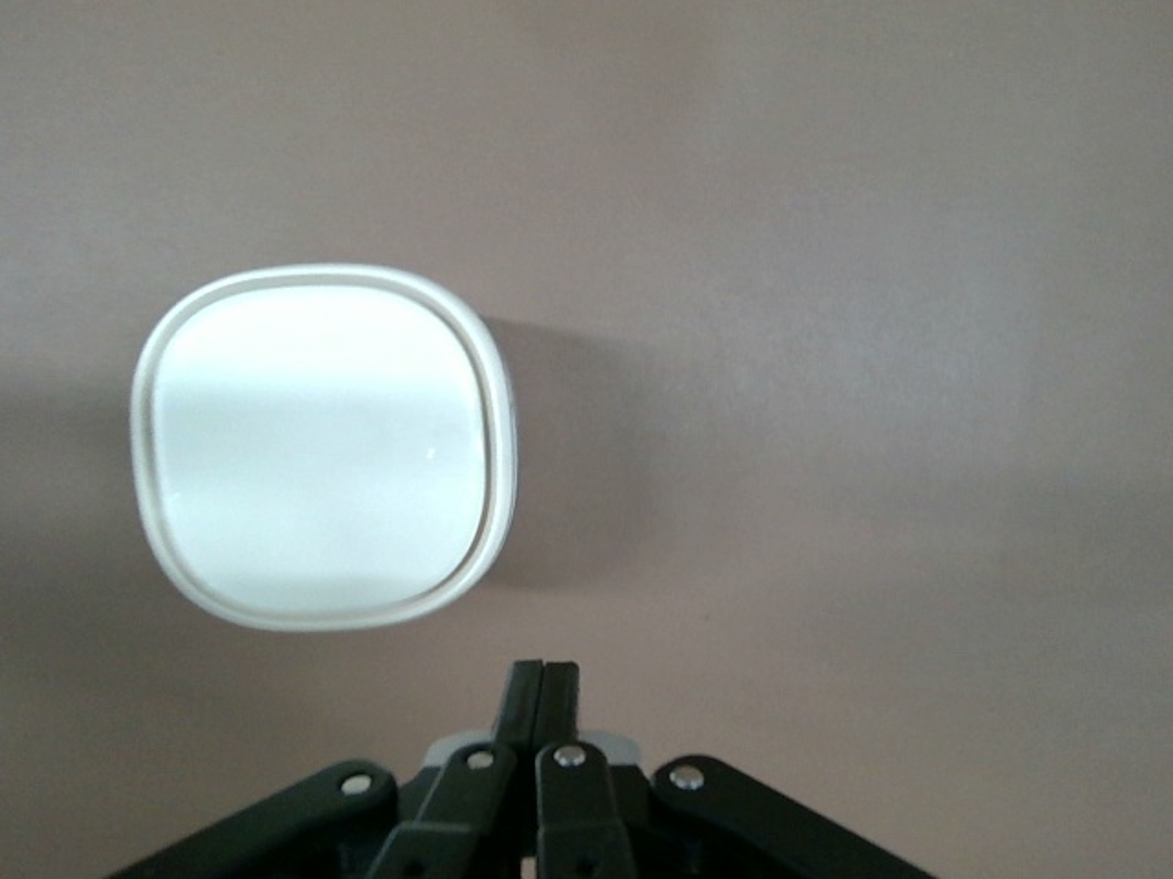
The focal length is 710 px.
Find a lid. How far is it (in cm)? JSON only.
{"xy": [323, 447], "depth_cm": 24.1}
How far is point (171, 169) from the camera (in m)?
0.352
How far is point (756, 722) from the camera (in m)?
0.399
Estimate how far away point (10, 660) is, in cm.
37.4
